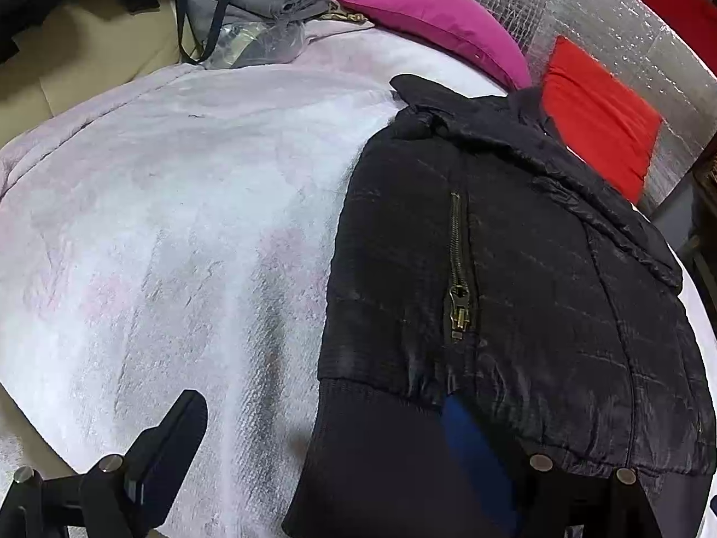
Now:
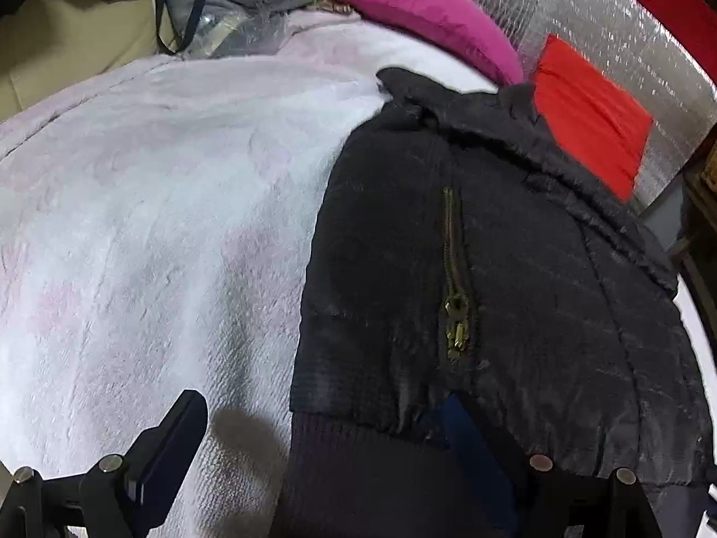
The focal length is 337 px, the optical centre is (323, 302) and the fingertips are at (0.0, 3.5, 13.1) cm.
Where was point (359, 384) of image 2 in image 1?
[375, 355]
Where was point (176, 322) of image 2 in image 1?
[219, 307]
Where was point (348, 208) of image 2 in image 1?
[366, 210]
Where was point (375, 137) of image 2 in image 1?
[389, 144]
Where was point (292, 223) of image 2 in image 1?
[317, 224]
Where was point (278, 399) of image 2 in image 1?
[307, 372]
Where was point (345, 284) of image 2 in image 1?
[364, 275]
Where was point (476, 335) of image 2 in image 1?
[476, 320]
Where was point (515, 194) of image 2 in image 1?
[520, 196]
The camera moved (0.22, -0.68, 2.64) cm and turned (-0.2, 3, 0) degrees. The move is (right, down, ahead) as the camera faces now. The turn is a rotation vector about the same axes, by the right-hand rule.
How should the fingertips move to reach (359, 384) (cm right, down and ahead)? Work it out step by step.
Same point in image 1: (375, 355)
Lens distortion: small
With the camera's turn undone = (375, 355) rotated by (0.2, -3, 0) degrees = (357, 353)
Shift in y = 353 - 384 = -31 px
Pixels from centre = 353 - 302 = 51 px
Depth = (focal length * move down - pixels from centre * move ahead) / shift = (337 * (-0.68) - 51 * 2.64) / (-31) = (-229.16 - 134.64) / (-31) = -363.8 / (-31) = 11.7 cm
Right of the camera = (x - centre x) * depth / focal length = (359 - 323) * 11.7 / 337 = 1.2 cm
Down from the camera = (y - centre y) * depth / focal length = (384 - 302) * 11.7 / 337 = 2.8 cm
From the fingertips = (right, down, depth) - fingertips = (1.2, 2.8, 11.7) - (0.0, 3.5, 13.1) = (1.2, -0.7, -1.4) cm
Is that point where the fingertips would close? yes
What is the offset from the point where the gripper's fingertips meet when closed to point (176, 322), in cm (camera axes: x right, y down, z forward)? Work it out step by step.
Same point in image 1: (219, 307)
Lens distortion: too large to triangulate
Depth by eye: about 14.5 cm
Right of the camera: about -6.8 cm
Down from the camera: about 0.9 cm
From the fingertips = (right, down, depth) - fingertips = (-6.8, 0.9, 14.5) - (0.0, 3.5, 13.1) = (-6.8, -2.6, 1.4) cm
Is that point where the fingertips would close? no
